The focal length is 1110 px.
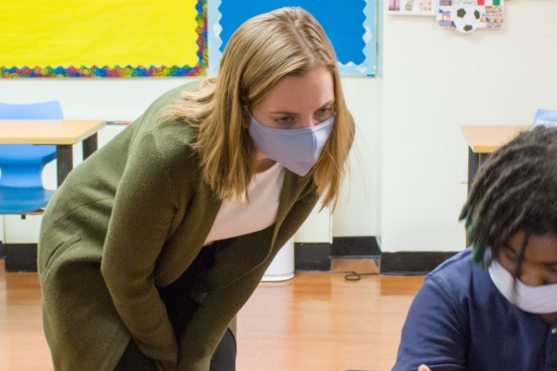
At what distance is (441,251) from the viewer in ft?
16.2

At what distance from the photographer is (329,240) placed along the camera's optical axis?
4.97 metres

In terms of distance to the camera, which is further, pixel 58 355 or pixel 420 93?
pixel 420 93

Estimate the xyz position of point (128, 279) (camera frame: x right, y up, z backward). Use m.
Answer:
(-0.23, -0.15, -1.74)

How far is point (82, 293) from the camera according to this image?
1.85m

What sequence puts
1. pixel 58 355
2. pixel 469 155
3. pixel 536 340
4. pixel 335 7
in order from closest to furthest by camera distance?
pixel 536 340 → pixel 58 355 → pixel 469 155 → pixel 335 7

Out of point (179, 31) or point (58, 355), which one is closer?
point (58, 355)

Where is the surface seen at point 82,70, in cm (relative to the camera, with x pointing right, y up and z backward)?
(-88, 51, -504)

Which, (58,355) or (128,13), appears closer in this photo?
(58,355)

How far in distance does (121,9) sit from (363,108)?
1.16m

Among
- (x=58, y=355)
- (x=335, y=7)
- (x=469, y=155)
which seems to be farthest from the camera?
(x=335, y=7)

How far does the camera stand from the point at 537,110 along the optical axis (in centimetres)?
471

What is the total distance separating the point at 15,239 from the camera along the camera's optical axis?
507 cm

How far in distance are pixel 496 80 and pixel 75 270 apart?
3291mm

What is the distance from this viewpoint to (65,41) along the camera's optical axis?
5028 mm

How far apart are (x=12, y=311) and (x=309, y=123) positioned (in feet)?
9.75

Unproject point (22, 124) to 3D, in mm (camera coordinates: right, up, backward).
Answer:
(-1014, 239, -4455)

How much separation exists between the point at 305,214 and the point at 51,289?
1.48ft

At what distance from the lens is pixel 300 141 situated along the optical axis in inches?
66.9

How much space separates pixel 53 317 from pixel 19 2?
11.2ft

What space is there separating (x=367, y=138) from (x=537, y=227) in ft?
12.2

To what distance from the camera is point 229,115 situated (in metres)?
1.64

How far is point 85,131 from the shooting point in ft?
14.2
